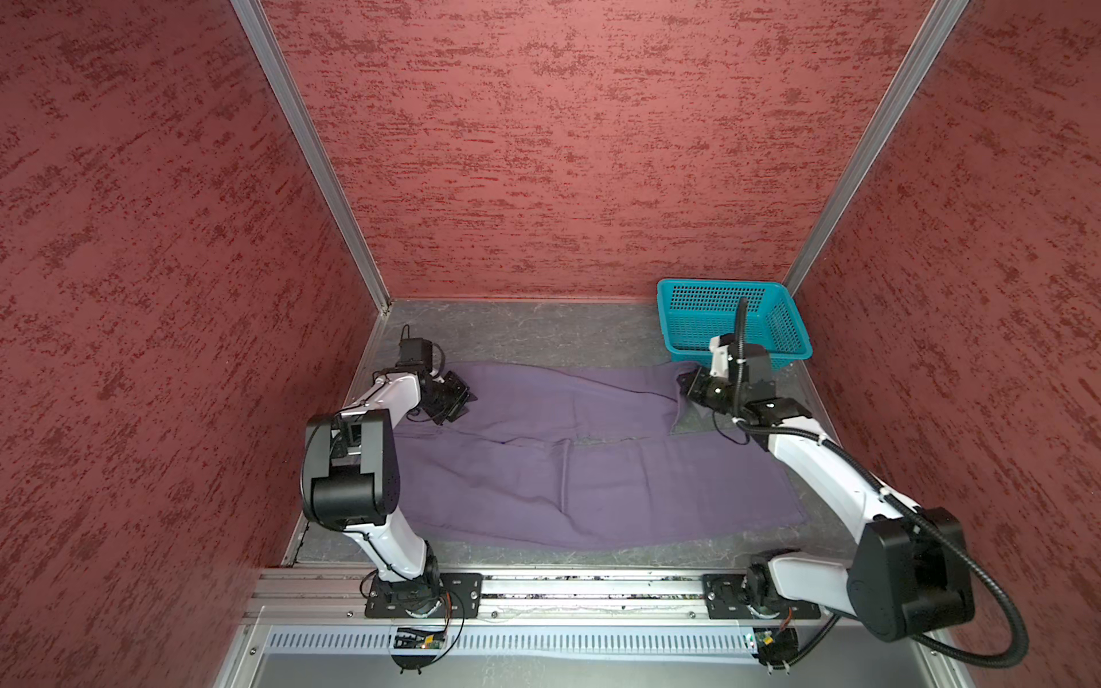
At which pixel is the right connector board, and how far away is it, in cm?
(777, 648), 74.5 cm
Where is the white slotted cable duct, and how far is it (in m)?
(276, 640), 0.715 m
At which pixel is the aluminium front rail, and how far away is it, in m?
(280, 595), 0.764 m
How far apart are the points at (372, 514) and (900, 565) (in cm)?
56.3
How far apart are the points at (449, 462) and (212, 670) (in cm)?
48.6
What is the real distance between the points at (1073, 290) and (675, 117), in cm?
67.0
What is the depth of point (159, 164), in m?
0.580
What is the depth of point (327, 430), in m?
0.493
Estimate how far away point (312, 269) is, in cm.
93.5
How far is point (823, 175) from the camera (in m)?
0.969
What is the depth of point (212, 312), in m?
0.662
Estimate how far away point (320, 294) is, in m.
0.959
